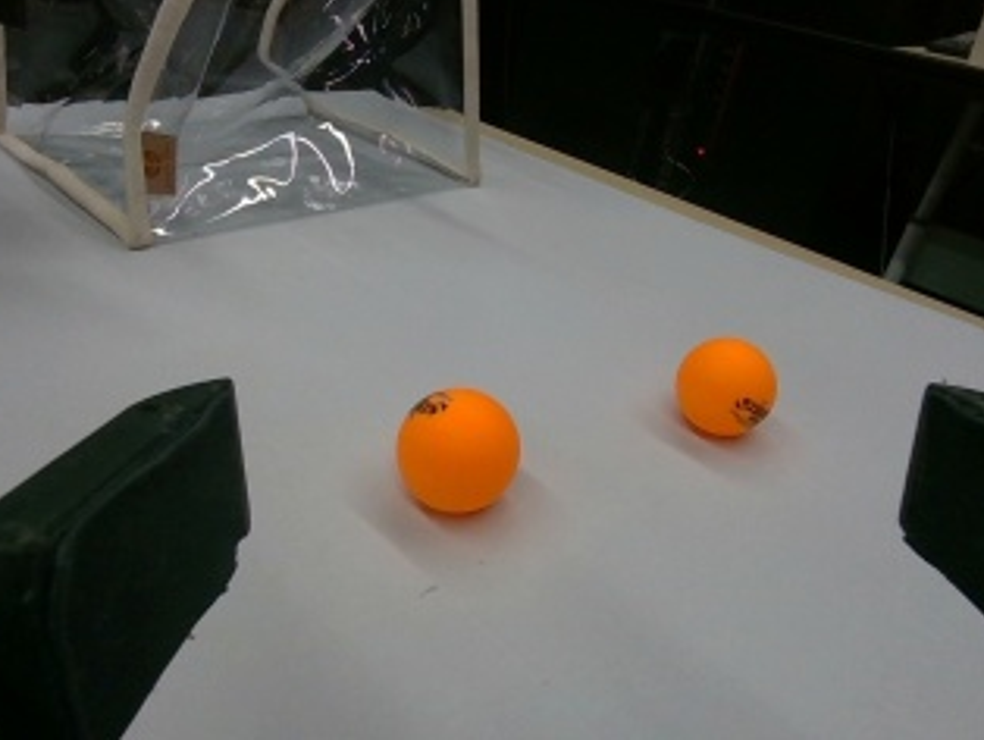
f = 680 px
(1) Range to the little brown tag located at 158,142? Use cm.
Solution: 34.7 centimetres from the camera.
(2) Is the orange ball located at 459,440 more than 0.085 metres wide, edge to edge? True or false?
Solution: False.
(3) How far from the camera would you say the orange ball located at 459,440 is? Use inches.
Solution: Close to 8.1 inches.
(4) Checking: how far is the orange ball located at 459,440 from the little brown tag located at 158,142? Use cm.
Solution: About 25.8 centimetres, straight-line.
